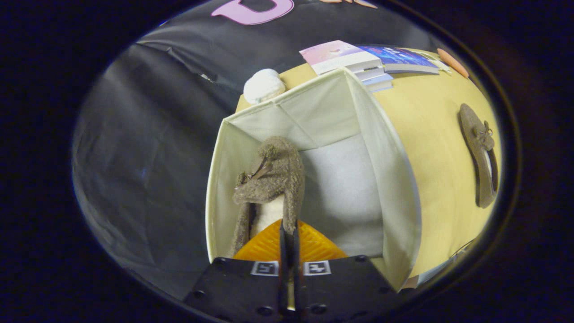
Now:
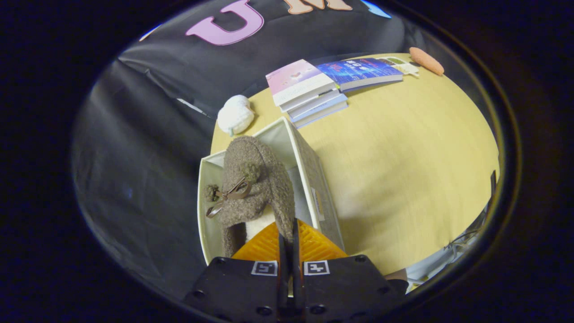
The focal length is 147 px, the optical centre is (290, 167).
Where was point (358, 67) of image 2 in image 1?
[397, 54]
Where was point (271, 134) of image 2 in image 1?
[324, 88]
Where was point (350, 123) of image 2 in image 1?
[396, 104]
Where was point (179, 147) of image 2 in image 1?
[196, 121]
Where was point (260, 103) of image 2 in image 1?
[290, 79]
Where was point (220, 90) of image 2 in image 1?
[246, 66]
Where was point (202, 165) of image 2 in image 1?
[223, 128]
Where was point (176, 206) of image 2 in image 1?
[185, 184]
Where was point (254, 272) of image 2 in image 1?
on the gripper
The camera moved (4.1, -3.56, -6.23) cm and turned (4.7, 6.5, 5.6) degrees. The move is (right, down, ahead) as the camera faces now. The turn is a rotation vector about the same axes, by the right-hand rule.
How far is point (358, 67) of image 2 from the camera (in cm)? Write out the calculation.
Same point in image 1: (397, 54)
Lens distortion: too large to triangulate
Estimated depth: about 33.2 cm
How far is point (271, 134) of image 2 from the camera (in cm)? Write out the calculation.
Same point in image 1: (324, 88)
Lens distortion: too large to triangulate
Estimated depth: about 22.3 cm
